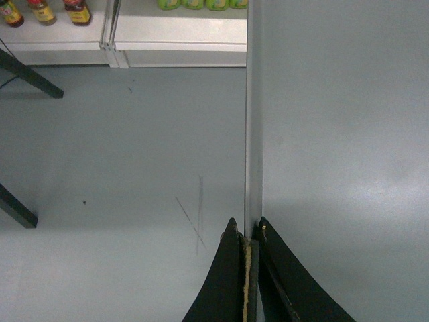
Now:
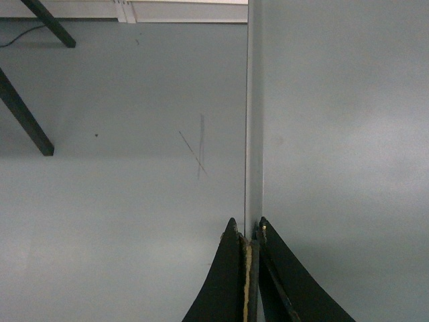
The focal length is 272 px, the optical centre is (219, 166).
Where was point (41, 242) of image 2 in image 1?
out of view
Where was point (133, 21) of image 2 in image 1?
[126, 67]
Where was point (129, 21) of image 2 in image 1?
[121, 67]
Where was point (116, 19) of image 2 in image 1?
[107, 64]
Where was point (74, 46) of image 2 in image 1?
[61, 96]
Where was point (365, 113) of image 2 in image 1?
moved
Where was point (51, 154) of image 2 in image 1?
[34, 226]
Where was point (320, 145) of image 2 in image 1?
moved
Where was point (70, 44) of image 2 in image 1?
[56, 95]
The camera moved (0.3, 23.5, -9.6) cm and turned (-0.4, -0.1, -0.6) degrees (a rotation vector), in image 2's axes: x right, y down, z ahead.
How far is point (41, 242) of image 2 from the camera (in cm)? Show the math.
In image 1: out of view, so can't triangulate
Estimated depth ≈ 90.2 cm
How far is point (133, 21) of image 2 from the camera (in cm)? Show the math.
In image 1: (126, 67)
Lens distortion: small
With the camera's turn undone = (126, 67) rotated by (0.4, 0.1, 0.6) degrees = (127, 64)
Disparity in y = 64 − 21 = 43 px
Pixels from centre = 64 − 166 = -102 px
Depth = (focal length × move down − pixels from centre × move ahead) ÷ disparity = (272 × 23.5 − (-102) × (-9.6)) ÷ 43 = (6392 − 979.2) ÷ 43 = 5412.8 ÷ 43 = 125.9 cm
